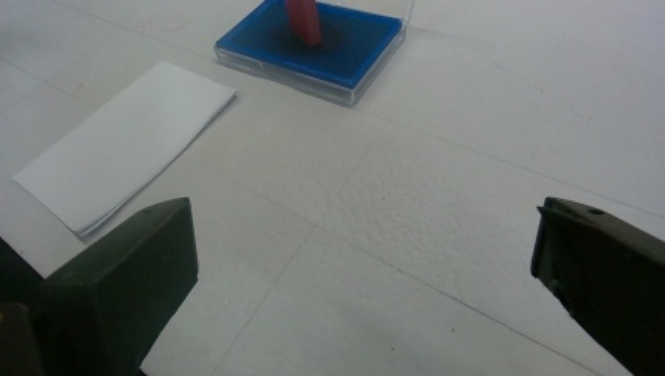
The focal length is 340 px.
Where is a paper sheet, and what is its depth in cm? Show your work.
Location: (101, 165)
Endpoints: (49, 207), (200, 77)
Size in pixels = sqrt((200 - 49)^2 + (207 - 77)^2) = 199 px
Real size ≈ 14.5 cm
Distance from the camera = focal length * real size / size in pixels = 340 * 14.5 / 199 = 24.8 cm
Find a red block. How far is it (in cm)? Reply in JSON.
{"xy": [298, 16], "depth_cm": 25.6}
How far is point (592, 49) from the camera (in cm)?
25.5
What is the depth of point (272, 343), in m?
0.17
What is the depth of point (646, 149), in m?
0.20
